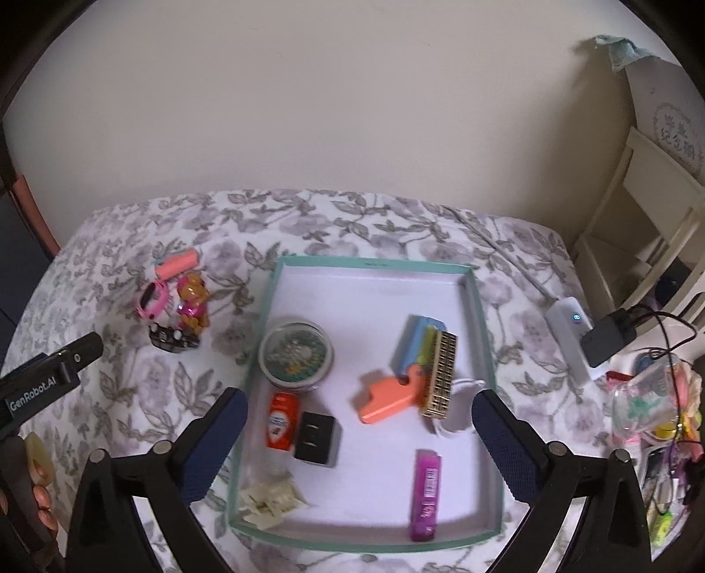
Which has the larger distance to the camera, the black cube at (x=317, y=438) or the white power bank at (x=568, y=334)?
the white power bank
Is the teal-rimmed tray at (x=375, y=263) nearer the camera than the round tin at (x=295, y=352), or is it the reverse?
the round tin
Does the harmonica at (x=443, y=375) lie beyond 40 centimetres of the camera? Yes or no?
no
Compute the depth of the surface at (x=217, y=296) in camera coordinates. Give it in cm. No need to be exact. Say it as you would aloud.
thirty-two centimetres
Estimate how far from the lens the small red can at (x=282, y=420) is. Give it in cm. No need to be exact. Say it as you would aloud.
twenty-two centimetres
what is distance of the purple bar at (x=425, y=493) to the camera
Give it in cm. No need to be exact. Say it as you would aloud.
nineteen centimetres
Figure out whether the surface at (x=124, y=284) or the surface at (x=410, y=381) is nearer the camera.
the surface at (x=410, y=381)
